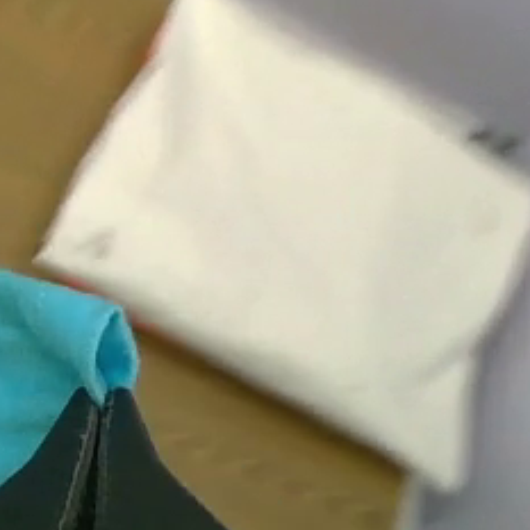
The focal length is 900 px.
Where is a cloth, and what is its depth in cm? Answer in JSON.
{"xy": [276, 205], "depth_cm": 51.0}
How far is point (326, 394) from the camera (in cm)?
48.8
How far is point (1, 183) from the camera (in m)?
0.517
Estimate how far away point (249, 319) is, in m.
0.479
